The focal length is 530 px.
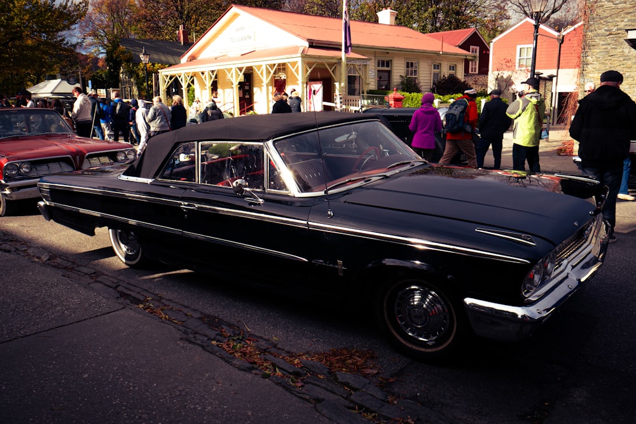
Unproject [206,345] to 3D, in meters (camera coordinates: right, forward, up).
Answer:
(-0.82, 3.94, -0.99)

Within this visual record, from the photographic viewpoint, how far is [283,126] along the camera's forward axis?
438cm

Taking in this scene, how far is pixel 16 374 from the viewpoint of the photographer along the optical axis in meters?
3.58

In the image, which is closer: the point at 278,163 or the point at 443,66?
the point at 278,163

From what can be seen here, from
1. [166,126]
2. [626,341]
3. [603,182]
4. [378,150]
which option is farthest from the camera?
[166,126]

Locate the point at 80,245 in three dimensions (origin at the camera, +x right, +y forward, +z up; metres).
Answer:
(-3.03, 6.81, -0.43)

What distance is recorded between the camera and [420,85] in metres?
31.6

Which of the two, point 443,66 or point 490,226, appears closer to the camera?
point 490,226

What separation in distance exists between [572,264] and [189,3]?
51.9 metres

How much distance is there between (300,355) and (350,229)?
0.96 metres

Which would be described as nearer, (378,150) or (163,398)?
(163,398)

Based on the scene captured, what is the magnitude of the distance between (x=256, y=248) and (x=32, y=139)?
660 centimetres

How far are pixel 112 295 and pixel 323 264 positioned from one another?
2.31 metres

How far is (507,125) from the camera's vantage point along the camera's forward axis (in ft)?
33.3

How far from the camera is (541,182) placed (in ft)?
14.2

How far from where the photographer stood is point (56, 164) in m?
8.38

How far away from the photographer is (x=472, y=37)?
4234cm

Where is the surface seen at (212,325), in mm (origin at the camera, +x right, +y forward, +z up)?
(-851, 4285, -910)

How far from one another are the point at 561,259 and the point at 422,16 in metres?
47.9

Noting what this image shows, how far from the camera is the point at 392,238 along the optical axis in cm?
342

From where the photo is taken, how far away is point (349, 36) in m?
18.3

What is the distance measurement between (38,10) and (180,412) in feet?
81.9

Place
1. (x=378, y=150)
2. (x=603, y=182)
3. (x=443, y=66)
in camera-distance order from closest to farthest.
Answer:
(x=378, y=150), (x=603, y=182), (x=443, y=66)
